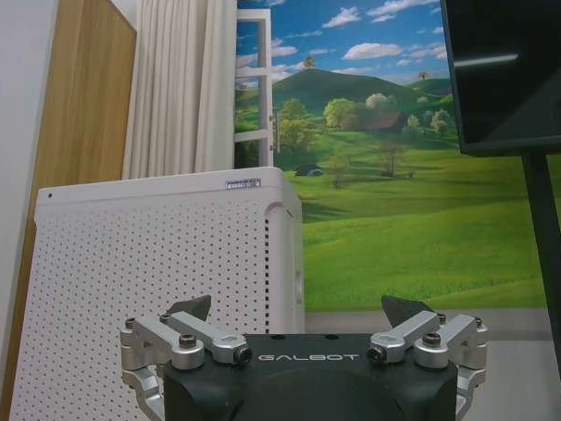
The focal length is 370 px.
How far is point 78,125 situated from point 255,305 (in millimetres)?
780

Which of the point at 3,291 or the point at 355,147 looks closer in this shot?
the point at 3,291

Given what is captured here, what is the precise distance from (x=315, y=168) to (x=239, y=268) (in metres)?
0.649

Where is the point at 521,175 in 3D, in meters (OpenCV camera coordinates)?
(0.713, -0.104, 1.070)

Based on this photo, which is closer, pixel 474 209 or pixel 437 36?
pixel 474 209

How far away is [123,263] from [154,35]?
0.987 meters

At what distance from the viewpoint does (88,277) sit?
0.721m

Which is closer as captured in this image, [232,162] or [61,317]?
[61,317]

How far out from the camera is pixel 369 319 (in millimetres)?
1075

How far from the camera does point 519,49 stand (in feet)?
2.929

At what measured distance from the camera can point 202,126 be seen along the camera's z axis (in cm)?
119.3

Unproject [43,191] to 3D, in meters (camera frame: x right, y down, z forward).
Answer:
(-0.527, -0.043, 0.797)

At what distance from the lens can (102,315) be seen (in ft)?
2.276

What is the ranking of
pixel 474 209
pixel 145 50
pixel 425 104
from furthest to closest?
pixel 145 50, pixel 425 104, pixel 474 209

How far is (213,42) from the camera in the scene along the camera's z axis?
127.4cm

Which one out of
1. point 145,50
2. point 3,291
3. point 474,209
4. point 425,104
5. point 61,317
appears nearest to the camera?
point 61,317

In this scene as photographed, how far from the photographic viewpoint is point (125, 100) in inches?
49.20

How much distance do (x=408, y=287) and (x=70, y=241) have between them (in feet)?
2.933

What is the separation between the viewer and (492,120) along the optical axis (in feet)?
2.854

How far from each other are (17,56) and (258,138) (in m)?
0.725

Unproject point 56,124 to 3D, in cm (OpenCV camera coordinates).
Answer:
(-59.0, -22.7, 95.0)

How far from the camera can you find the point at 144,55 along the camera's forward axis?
1317 mm

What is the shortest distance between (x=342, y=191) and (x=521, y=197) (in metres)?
0.518
